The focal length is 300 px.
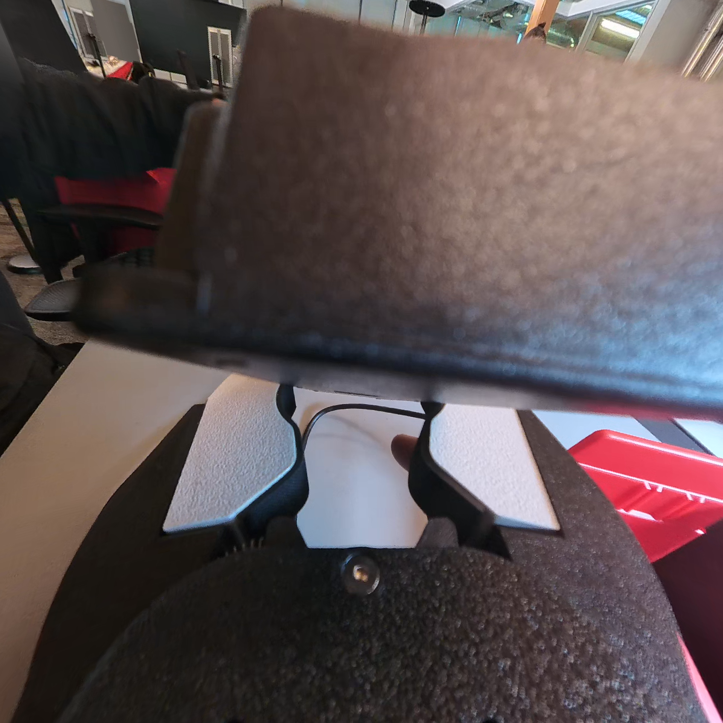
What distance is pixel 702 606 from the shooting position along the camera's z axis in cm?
17.4

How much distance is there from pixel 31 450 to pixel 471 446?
0.941ft

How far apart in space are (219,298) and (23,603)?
0.23m

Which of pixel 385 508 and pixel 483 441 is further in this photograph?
pixel 385 508

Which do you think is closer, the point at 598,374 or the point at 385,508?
the point at 598,374

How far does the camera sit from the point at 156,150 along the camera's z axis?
39.4cm

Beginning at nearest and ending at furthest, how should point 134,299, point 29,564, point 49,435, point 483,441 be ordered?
point 134,299 → point 483,441 → point 29,564 → point 49,435

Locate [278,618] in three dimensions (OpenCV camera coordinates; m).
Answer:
(-0.012, 0.038, 0.045)

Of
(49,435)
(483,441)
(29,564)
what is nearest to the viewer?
(483,441)

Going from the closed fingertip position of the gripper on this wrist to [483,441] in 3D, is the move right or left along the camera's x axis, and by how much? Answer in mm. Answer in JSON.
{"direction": "right", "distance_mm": 32}

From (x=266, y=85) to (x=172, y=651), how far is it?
0.08m

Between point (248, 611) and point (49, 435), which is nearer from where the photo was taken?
point (248, 611)

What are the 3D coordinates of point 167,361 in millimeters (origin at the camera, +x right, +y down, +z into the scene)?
(-185, 0, 290)

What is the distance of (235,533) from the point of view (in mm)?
62

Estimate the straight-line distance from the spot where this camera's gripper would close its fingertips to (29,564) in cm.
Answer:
21.1

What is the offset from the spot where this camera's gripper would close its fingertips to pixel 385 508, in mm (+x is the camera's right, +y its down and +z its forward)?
(18, 113, 71)

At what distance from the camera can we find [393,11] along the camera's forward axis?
4.80 m

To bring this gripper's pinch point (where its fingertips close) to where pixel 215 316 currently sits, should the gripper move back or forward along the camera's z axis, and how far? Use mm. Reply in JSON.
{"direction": "back", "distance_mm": 107}

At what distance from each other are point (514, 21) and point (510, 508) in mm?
7415

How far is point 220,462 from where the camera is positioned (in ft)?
0.24

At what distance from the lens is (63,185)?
0.68 meters

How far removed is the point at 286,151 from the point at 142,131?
0.50 meters

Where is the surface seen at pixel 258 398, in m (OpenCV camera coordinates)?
(-0.032, 0.011, 0.093)

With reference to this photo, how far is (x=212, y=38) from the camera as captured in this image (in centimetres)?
286.0

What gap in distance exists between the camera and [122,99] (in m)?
0.36

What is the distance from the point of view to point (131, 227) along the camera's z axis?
0.70m

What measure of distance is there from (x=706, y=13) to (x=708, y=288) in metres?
6.22
